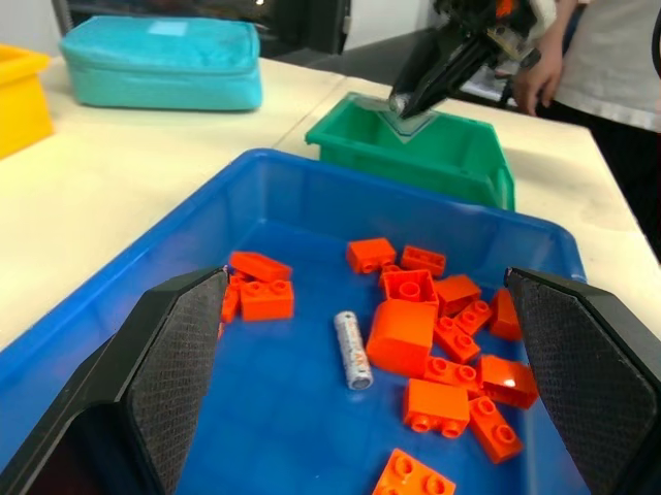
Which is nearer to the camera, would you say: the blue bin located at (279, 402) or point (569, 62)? the blue bin located at (279, 402)
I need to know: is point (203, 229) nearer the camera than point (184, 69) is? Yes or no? yes
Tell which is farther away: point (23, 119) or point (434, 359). point (23, 119)
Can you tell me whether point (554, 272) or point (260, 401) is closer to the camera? point (260, 401)
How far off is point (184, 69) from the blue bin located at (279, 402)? around 40.8 cm
